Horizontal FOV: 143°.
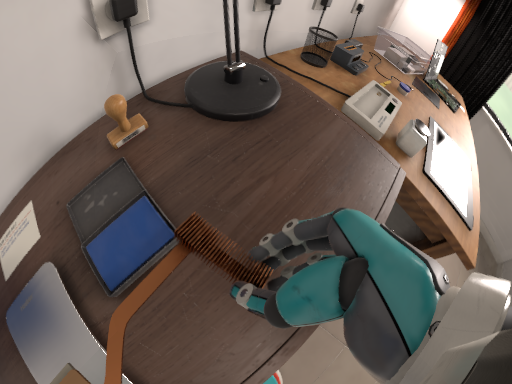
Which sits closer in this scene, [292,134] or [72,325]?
[72,325]

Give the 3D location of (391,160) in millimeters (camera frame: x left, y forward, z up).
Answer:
(-248, 318, 58)

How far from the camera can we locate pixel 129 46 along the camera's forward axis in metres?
0.23

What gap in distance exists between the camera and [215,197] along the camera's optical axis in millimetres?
240

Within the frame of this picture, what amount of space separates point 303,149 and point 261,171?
0.08 meters

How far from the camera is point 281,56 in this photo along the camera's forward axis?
475mm

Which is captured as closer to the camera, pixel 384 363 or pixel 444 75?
pixel 384 363

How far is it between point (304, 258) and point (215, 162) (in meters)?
0.16

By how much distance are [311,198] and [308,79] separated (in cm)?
33.8

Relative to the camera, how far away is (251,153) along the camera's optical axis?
27.5cm

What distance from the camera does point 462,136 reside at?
0.54m

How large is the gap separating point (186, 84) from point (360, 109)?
14.35 inches

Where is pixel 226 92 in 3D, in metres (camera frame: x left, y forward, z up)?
(0.047, 0.297, 0.157)

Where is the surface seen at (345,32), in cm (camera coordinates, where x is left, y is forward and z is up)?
(-42.0, 69.7, 74.8)

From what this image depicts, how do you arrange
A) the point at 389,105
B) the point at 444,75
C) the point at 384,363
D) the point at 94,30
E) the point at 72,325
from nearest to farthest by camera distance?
the point at 384,363 → the point at 72,325 → the point at 94,30 → the point at 389,105 → the point at 444,75

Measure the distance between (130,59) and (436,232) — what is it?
0.79 m

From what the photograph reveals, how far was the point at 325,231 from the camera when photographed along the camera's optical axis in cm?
8.9

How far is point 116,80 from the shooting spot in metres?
0.26

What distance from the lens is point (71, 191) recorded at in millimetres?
210

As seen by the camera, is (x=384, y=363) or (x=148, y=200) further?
(x=148, y=200)

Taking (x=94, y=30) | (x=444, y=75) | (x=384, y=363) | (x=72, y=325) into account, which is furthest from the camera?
(x=444, y=75)

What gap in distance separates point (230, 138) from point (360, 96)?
0.34m

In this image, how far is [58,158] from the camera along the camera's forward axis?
0.23 metres
